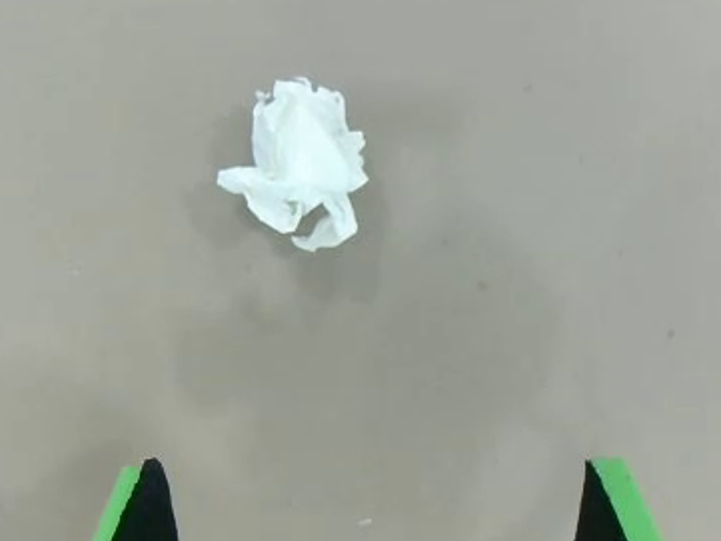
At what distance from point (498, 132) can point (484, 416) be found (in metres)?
0.12

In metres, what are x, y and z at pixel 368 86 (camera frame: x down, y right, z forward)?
(-0.076, 0.003, 0.295)

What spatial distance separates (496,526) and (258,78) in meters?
0.22

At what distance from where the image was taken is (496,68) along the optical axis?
296 millimetres

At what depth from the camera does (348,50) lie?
29.4 centimetres

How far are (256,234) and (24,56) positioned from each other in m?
0.13

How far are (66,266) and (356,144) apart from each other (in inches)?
5.30

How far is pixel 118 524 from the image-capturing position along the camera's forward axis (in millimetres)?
111

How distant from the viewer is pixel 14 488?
30.5cm

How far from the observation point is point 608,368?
309mm

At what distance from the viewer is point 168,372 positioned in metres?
0.30

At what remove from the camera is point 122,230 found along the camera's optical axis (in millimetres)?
297

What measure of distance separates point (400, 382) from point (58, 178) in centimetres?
17.1

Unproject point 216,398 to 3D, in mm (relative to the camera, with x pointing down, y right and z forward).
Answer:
(54, -62, 304)

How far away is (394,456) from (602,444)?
0.312 ft

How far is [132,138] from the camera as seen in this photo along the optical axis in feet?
0.96

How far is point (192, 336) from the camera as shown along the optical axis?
0.30m

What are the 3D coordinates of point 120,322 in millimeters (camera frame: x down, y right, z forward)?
(22, -103, 300)
